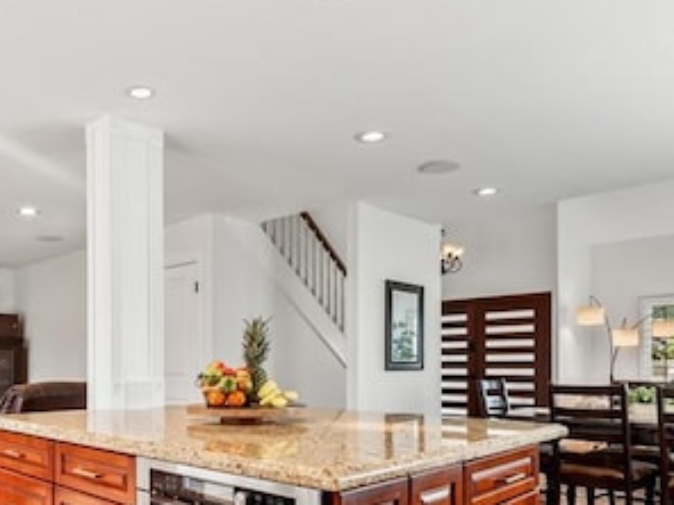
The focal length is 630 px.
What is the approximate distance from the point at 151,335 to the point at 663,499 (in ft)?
9.58

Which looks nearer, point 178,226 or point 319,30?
point 319,30

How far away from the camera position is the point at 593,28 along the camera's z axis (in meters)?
2.82

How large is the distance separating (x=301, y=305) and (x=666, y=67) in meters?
3.49

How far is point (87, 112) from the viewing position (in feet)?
10.3

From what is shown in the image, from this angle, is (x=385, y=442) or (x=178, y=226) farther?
(x=178, y=226)

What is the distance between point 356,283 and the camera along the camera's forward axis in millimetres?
5304

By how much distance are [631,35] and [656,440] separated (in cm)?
233

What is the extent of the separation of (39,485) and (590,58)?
2.86 metres

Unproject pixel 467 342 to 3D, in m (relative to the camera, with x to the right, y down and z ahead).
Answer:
(1.55, 1.17, 8.35)

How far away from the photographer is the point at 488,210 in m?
5.84

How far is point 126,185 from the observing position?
3.29 meters

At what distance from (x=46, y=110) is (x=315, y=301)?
3.40m

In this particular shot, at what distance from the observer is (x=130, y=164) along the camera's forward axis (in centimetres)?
333

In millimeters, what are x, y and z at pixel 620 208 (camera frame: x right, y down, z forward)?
(3129, -427, 8307)

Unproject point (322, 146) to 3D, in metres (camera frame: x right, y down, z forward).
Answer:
(-0.13, -0.61, 3.97)

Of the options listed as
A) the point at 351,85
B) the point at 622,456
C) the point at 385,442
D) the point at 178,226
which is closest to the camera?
the point at 385,442

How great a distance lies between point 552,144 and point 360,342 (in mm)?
1957

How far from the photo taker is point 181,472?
167 centimetres

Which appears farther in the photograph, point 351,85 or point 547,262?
point 547,262

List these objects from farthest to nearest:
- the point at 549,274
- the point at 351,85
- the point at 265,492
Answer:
the point at 549,274, the point at 351,85, the point at 265,492

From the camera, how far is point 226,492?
5.12 ft

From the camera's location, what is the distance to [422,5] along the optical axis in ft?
8.23
